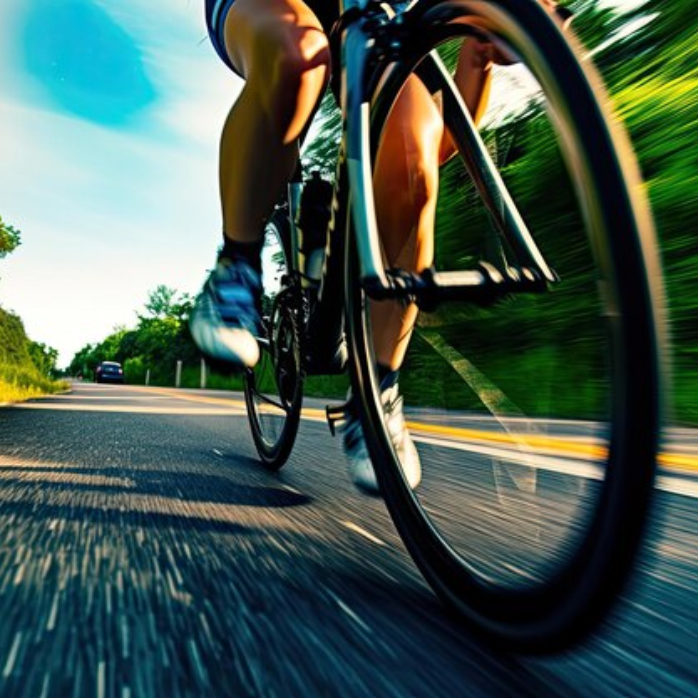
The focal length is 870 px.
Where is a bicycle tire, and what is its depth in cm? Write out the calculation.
Location: (278, 372)
Opposite edges: (272, 469), (278, 211)
Size in pixels = sqrt((278 - 272)**2 + (469 - 211)**2) = 258 px
Physical size ~ 67.0 cm
Depth = focal length * physical size / size in pixels = 870 * 67.0 / 258 = 225.9 cm
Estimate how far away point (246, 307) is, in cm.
185.5
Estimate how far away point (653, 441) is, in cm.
83.8
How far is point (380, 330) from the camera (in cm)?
137.8
